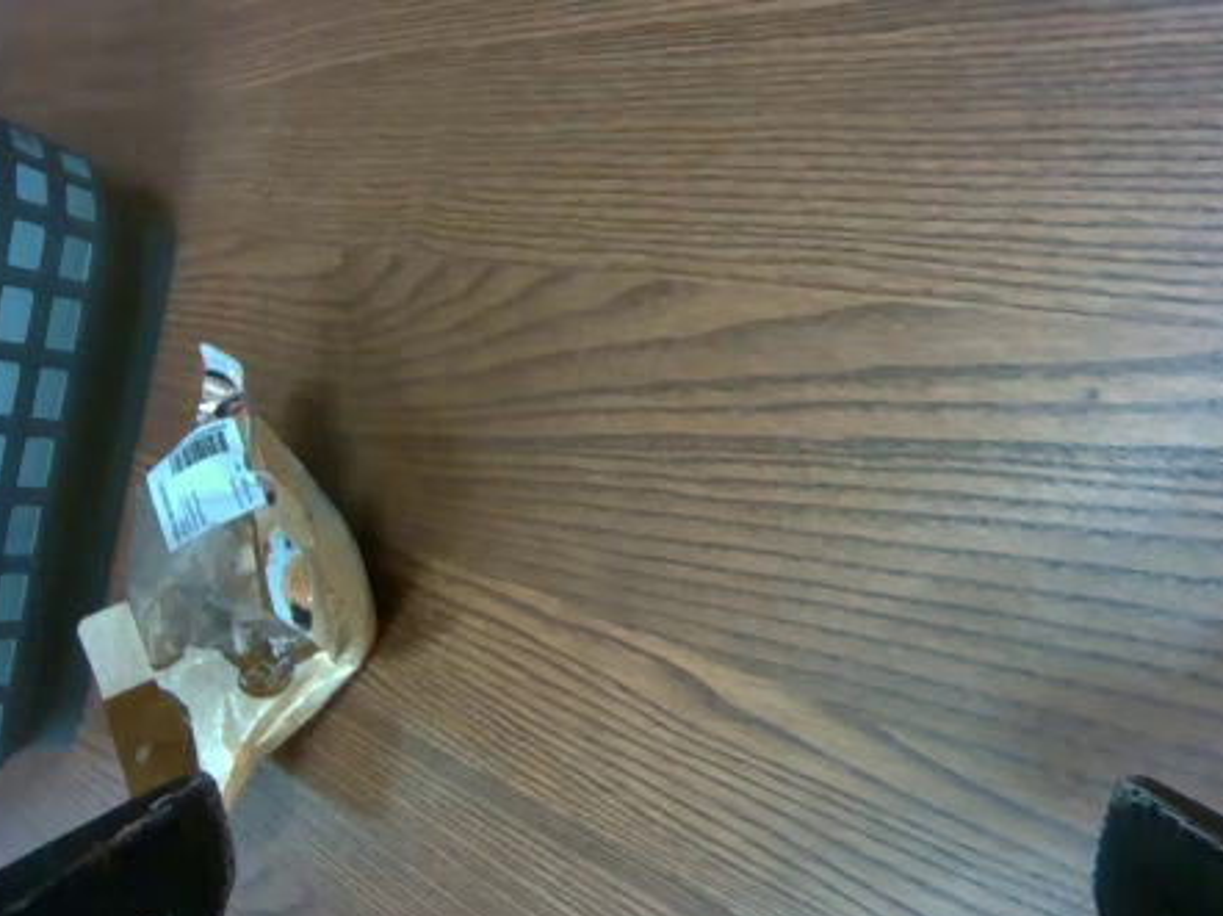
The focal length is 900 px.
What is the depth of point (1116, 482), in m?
0.23
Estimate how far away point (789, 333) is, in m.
0.28
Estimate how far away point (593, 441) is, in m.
0.32
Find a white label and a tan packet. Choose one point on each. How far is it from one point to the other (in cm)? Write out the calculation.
White label: pixel (203, 485), depth ≈ 34.8 cm
Tan packet: pixel (244, 568), depth ≈ 34.6 cm
Difference in the image plane ≈ 3.6 cm
Depth difference = 34.8 − 34.6 = 0.2 cm
Straight-line distance = √(difference in the image plane² + depth difference²) = √(3.6² + 0.2²) = 3.6 cm
